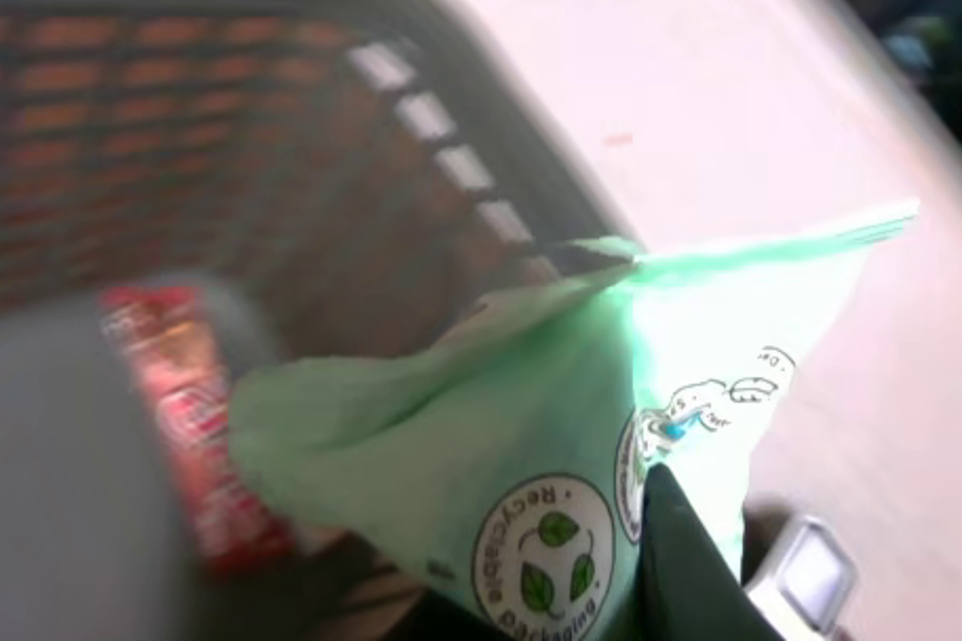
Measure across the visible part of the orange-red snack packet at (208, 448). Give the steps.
Actual size: about 17.8 cm
Opposite edges: (140, 287), (257, 563)
Size in pixels = sqrt((257 - 140)^2 + (563 - 287)^2) = 300 px
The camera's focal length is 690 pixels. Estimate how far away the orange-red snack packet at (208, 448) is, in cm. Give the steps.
Distance = focal length * actual size / size in pixels = 690 * 17.8 / 300 = 40.9 cm
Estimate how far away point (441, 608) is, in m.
0.062
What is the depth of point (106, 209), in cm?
34.8
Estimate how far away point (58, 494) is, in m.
0.339
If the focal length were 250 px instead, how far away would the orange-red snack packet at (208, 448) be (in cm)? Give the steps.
Distance = focal length * actual size / size in pixels = 250 * 17.8 / 300 = 14.8 cm
